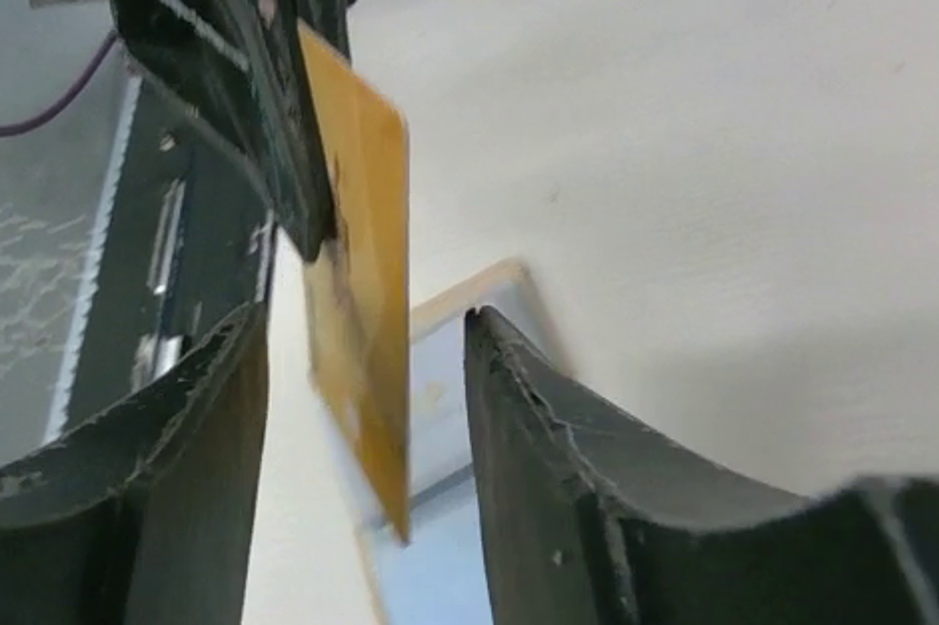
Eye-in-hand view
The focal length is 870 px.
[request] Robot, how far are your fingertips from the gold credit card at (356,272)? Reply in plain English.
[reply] Approximately 1.0 centimetres.
